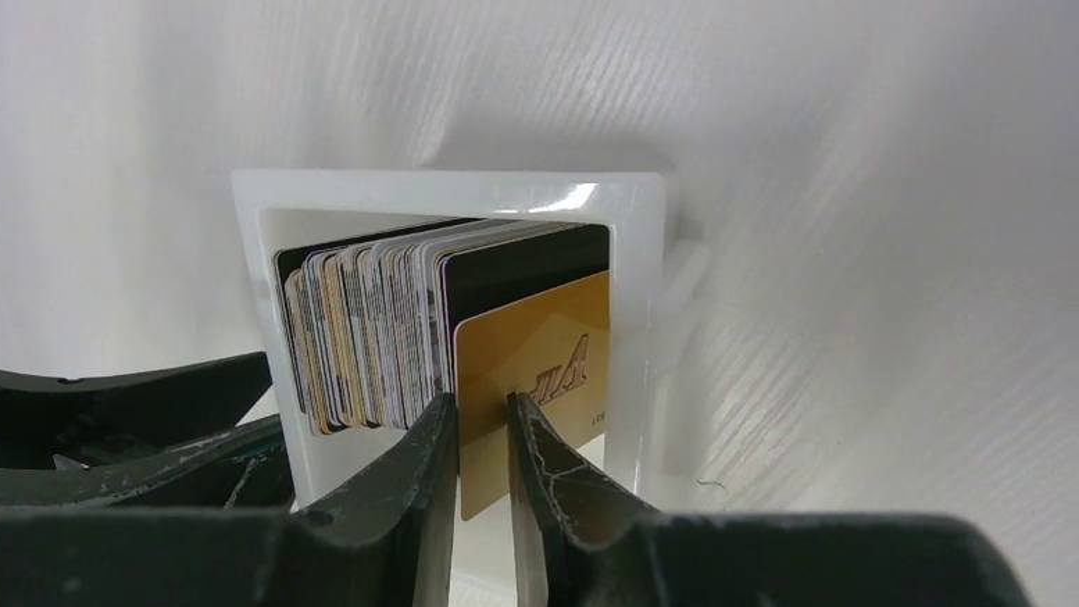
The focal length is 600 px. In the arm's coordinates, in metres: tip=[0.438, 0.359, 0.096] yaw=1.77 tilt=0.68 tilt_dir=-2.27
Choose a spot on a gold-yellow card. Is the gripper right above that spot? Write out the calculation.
Gold-yellow card: at (532, 346)
Going straight down, the gripper lands at: (480, 403)
Error right in the image ≈ 0.007 m
Error up in the image ≈ 0.011 m
Image right, in the arm's axes = (cos(yaw), sin(yaw)) = (cos(1.77), sin(1.77)) = (-0.198, 0.980)
Image up, in the arm's axes = (-sin(yaw), cos(yaw)) = (-0.980, -0.198)
Move = error right × image right + error up × image up = 0.007 × (-0.198, 0.980) + 0.011 × (-0.980, -0.198) = (-0.012, 0.005) m
Target = tip + move = (0.438, 0.359) + (-0.012, 0.005) = (0.426, 0.364) m
Distance to move = √((-0.012)² + 0.005²) = 0.013 m
Lined up (within 0.02 m)? 0.013 < 0.02, so yes
